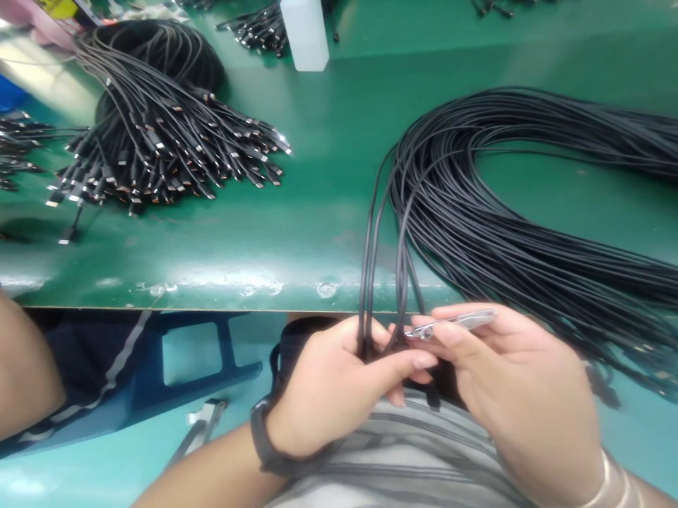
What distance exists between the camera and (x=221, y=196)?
0.969 feet

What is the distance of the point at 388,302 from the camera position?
0.709 feet

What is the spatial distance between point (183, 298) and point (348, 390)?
0.20 metres

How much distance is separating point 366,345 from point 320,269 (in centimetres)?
10.9

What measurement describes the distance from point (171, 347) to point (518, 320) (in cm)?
131.9

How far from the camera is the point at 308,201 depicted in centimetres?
28.4

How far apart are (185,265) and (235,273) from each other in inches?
2.49

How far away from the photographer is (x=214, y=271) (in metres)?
0.25

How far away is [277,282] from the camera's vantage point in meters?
0.24

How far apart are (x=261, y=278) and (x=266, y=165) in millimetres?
200

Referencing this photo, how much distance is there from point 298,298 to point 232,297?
0.07m

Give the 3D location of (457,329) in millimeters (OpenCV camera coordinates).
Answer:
(71, 60, 133)

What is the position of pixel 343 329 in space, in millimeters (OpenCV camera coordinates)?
(3, 72, 159)

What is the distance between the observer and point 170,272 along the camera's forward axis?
9.96 inches

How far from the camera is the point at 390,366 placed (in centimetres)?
14.2

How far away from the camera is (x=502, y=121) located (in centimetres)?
27.9

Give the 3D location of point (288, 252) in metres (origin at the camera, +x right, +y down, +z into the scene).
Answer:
(-0.057, -0.002, 0.251)

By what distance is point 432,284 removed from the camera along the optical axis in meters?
0.22
